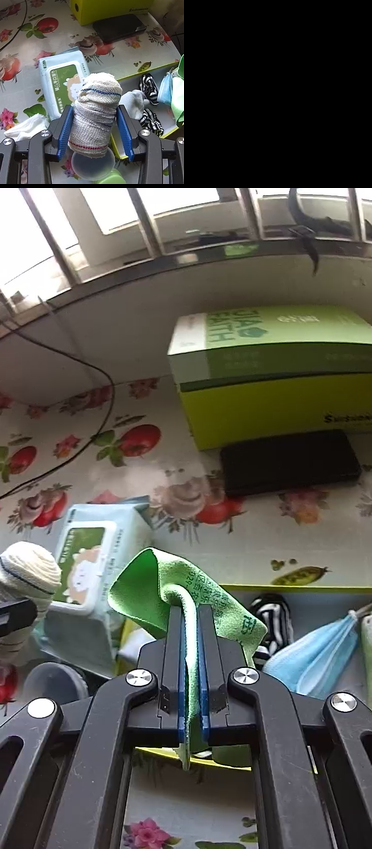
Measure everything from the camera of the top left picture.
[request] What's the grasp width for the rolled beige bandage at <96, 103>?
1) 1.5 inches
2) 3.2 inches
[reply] 1) 1.5 inches
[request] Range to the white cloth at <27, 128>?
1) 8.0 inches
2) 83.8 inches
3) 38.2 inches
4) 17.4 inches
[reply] 1) 8.0 inches
